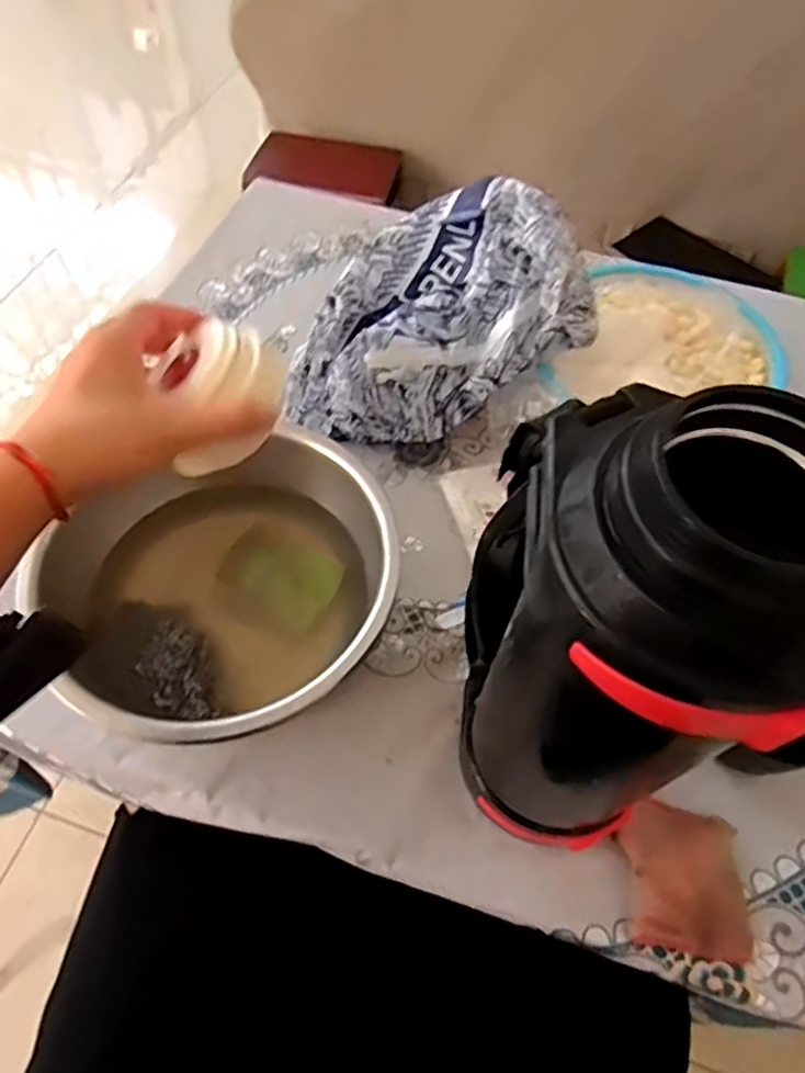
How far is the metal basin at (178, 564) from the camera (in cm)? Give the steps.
Edges: (54, 692), (398, 550)
Physical span ≈ 32.4 cm
Span in the image = √((398 - 54)² + (692 - 550)²) = 372 px
Focal length ≈ 670 px
Depth = focal length × physical span / span in the image = 670 × 32.4 / 372 = 58.4 cm
